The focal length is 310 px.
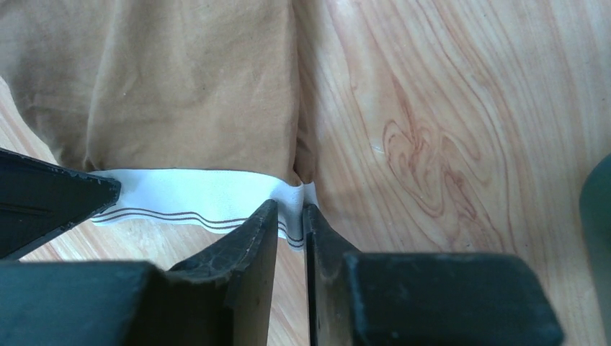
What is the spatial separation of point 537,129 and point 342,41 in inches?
3.00

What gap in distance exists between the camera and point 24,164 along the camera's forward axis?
142mm

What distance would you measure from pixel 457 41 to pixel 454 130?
0.103ft

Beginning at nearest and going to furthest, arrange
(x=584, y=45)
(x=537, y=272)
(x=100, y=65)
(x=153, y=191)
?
(x=537, y=272) < (x=584, y=45) < (x=100, y=65) < (x=153, y=191)

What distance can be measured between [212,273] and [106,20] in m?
0.148

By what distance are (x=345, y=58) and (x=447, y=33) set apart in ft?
0.119

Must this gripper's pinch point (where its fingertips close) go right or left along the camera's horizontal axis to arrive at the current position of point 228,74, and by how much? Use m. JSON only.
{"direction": "left", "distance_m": 0.027}

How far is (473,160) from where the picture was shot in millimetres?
118

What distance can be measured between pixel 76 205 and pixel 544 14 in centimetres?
21.3

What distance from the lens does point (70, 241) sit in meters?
0.244

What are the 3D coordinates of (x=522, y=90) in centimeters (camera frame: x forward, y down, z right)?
(10.4, -2.7, 7.5)

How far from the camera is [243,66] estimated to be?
0.134 metres

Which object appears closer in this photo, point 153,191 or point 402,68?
point 402,68

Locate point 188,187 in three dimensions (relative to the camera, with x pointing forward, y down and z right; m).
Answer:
(0.173, 0.009, -0.064)

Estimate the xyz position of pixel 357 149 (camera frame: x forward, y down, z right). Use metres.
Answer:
(0.133, -0.009, 0.024)

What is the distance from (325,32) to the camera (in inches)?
4.67

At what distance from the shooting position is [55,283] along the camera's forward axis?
3.2 centimetres

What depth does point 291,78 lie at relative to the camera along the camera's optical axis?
0.128 meters

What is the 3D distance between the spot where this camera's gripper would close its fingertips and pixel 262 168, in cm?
2.3

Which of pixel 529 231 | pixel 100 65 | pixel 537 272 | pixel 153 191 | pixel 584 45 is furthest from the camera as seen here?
pixel 153 191

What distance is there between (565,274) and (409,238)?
0.061 m

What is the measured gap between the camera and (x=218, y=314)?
62mm

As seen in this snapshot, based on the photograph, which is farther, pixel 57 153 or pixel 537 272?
pixel 57 153

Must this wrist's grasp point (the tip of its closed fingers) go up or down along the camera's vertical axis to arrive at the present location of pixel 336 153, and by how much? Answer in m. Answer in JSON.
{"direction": "up", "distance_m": 0.026}

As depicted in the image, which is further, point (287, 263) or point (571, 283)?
point (287, 263)

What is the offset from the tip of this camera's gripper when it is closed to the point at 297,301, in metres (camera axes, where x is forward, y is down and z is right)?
(0.033, 0.059, 0.003)

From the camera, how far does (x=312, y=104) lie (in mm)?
132
